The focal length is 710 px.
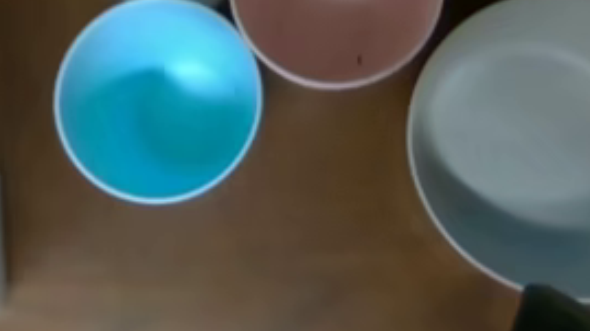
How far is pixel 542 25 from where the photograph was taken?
12.54 inches

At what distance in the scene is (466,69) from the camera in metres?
0.335

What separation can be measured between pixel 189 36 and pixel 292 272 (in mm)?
119

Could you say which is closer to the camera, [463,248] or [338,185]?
[463,248]

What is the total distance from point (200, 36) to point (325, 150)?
87 mm

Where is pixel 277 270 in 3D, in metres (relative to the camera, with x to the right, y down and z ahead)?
(-0.010, 0.047, 0.336)

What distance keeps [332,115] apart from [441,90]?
0.049 metres

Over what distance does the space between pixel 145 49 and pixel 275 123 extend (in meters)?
0.072

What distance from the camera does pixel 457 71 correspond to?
1.091 feet

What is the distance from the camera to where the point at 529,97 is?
33.8cm

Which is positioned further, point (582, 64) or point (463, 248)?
point (582, 64)

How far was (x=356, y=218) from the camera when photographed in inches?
13.30

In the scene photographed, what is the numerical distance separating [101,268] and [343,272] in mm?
111

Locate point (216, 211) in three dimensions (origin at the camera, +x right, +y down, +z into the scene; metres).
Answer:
(-0.038, 0.021, 0.337)

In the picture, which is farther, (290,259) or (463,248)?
(290,259)

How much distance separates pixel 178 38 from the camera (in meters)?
0.294

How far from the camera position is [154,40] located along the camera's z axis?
29.6cm

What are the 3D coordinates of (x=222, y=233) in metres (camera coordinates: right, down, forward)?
(-0.035, 0.031, 0.336)

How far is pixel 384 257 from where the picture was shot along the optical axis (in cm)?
33.7

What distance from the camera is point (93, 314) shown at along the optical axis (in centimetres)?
33.4

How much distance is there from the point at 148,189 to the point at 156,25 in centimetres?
6.6
